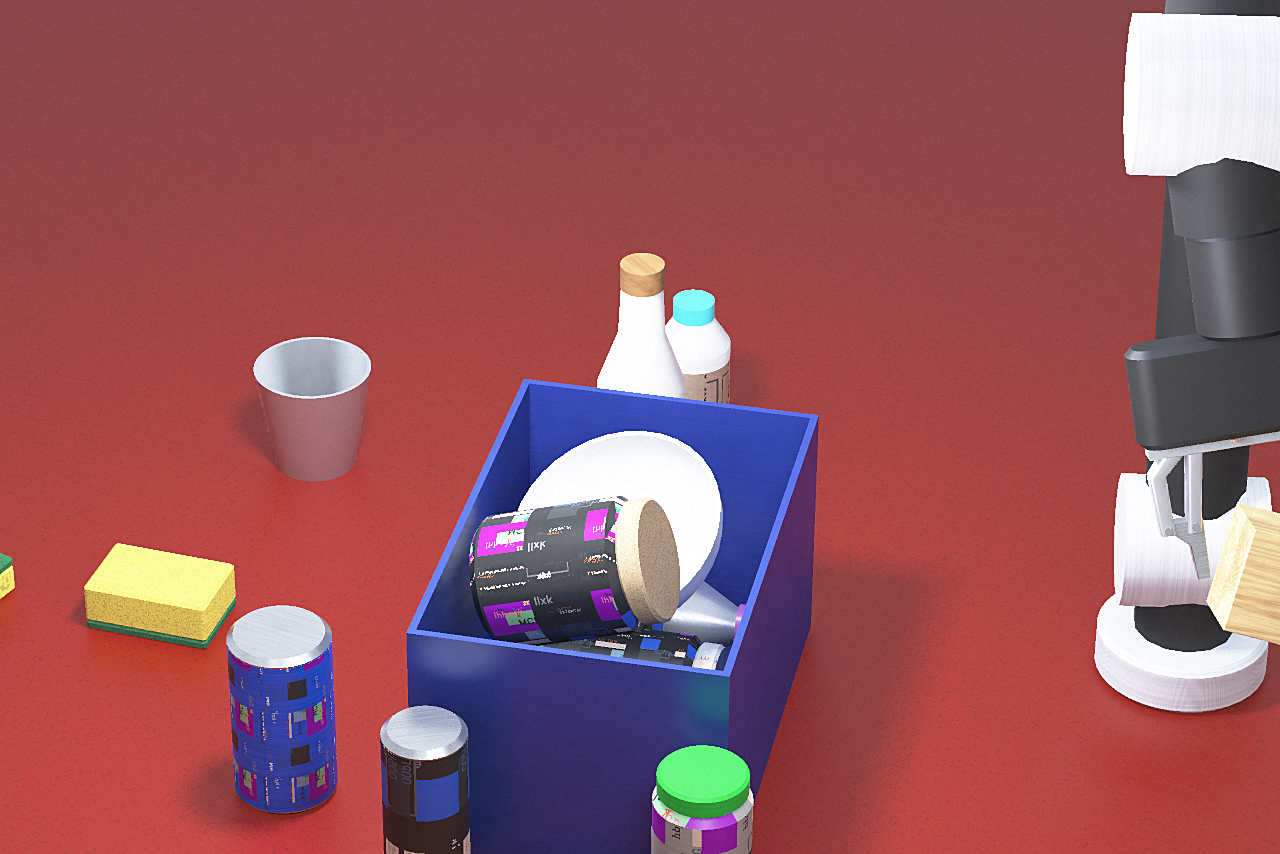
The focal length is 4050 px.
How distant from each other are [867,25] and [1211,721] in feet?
3.36

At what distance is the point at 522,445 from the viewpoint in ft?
8.86

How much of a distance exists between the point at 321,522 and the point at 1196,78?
94.1 centimetres

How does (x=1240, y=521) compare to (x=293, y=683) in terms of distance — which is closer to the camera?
(x=1240, y=521)

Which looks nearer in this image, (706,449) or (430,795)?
(430,795)

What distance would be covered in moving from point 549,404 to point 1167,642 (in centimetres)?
43.9

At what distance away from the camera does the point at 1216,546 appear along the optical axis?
262.4 cm

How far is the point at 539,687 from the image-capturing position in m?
2.45

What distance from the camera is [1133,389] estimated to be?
7.157 feet

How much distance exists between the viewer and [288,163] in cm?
330.0

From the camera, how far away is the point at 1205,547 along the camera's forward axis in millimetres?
2205

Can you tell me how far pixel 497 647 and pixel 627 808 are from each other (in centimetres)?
13.6

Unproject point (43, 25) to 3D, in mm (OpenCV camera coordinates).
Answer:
(-517, -348, 3505)

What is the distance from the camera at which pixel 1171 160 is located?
2.13 meters

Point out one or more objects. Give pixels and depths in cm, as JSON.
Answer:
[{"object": "cup", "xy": [313, 404], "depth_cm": 285.4}, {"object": "jar", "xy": [575, 571], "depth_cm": 248.3}]

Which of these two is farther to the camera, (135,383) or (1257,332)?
(135,383)

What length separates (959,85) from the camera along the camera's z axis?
342.5cm

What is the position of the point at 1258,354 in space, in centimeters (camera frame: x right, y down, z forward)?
(33.2, -3.9, 217.1)
